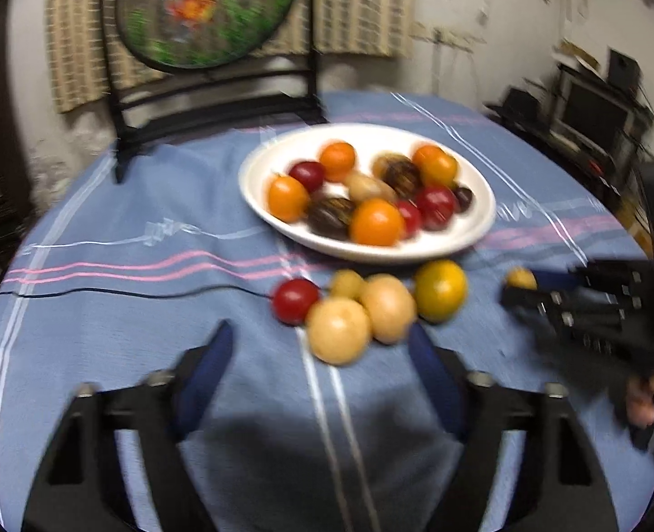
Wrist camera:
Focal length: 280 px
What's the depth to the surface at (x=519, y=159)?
374 mm
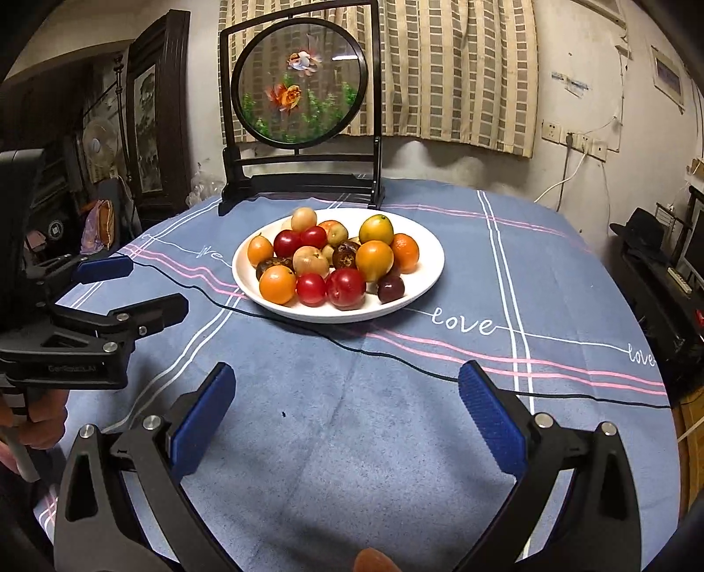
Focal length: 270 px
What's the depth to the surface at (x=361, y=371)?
218 mm
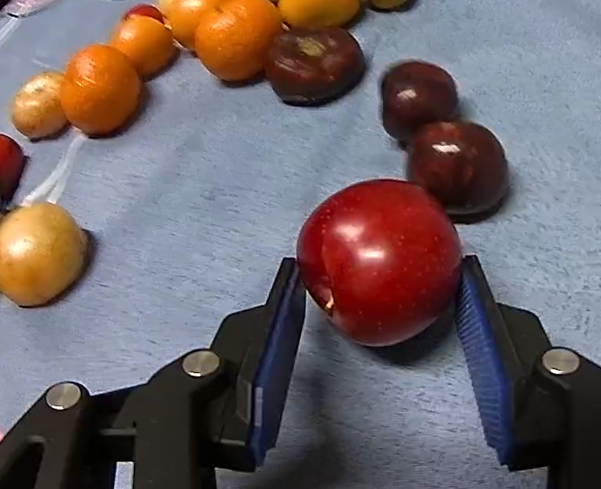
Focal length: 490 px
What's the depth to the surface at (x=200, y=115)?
224 mm
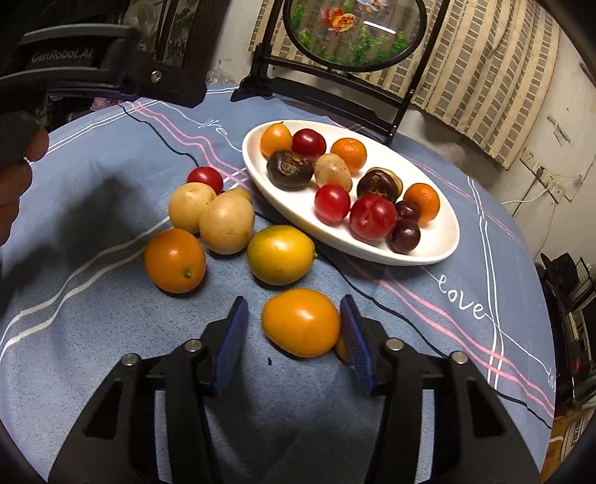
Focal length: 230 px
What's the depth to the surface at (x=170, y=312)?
118 mm
